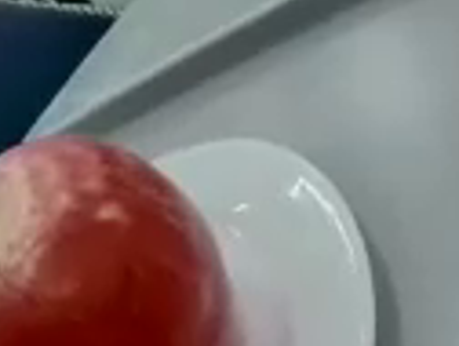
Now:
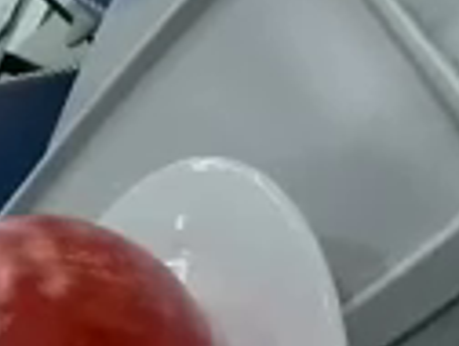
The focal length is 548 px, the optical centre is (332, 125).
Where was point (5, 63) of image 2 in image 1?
out of view
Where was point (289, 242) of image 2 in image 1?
moved
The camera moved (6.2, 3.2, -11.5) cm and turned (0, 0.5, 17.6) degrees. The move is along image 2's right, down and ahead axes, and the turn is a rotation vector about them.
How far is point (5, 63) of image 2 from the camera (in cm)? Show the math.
Match in image 1: out of view, so can't triangulate
Estimated depth: about 113.7 cm
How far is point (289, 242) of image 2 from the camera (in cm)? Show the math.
Match in image 1: it moved, so can't triangulate
Estimated depth: about 13.6 cm
